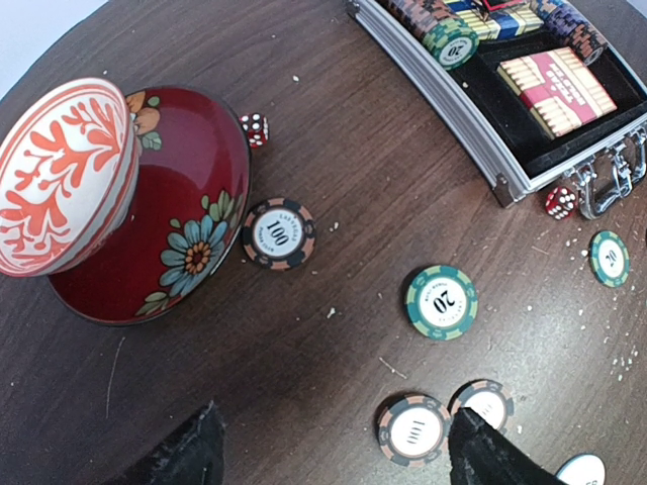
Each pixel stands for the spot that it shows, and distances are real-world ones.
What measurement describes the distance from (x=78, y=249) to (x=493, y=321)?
216 millimetres

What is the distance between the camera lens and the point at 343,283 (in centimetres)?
18.1

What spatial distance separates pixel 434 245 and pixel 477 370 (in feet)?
0.246

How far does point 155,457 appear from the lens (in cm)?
6.2

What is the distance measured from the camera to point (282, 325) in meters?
0.176

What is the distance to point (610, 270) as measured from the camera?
0.589ft

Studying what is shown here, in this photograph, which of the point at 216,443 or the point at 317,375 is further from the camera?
the point at 317,375

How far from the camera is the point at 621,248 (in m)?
0.184

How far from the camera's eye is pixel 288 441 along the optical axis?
16.0 centimetres

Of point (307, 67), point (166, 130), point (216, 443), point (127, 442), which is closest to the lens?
point (216, 443)

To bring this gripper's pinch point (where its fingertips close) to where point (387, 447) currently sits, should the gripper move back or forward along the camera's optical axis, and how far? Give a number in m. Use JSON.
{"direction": "forward", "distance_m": 0.061}

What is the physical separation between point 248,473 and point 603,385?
22.6cm

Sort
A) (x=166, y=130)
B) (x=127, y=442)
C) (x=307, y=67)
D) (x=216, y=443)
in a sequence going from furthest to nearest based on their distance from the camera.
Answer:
(x=307, y=67) → (x=166, y=130) → (x=127, y=442) → (x=216, y=443)

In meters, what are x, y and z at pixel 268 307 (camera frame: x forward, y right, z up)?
(0.178, -0.034, -0.030)

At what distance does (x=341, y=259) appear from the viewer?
0.605 ft

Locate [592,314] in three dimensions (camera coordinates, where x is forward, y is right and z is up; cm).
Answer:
(17.5, 17.0, -4.1)

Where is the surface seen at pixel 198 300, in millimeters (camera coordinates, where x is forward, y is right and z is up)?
(178, -74, -27)

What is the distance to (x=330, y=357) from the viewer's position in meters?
0.171

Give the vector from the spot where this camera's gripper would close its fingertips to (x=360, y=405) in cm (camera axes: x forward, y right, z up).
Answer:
(7.2, 1.4, -2.7)

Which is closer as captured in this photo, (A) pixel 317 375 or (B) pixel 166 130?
(A) pixel 317 375

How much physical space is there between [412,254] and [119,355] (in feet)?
0.597

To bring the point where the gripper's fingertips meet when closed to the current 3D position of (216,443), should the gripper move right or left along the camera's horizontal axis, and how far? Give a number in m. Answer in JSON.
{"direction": "left", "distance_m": 0.036}

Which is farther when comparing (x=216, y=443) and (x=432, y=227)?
(x=432, y=227)

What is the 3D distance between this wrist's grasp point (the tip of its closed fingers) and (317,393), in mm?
77

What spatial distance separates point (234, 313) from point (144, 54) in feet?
0.776

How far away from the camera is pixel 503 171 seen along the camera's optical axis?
173 mm

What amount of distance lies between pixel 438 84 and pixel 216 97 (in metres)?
0.138
